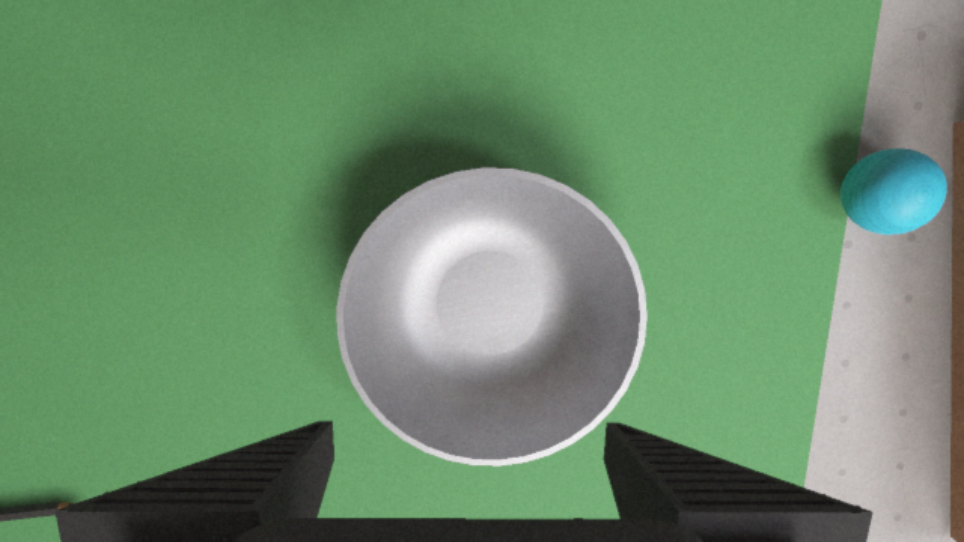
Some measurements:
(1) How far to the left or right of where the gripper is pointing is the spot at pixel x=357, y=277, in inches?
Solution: Left: 2.0 inches
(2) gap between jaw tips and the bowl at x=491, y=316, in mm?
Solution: 143 millimetres
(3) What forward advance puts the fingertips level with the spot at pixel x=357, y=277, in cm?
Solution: 11.5 centimetres
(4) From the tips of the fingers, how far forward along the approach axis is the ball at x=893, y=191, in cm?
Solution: 11.1 centimetres
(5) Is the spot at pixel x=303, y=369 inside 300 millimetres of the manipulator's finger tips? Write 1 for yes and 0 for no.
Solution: 1
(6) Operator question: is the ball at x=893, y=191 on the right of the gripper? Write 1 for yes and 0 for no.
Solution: 1
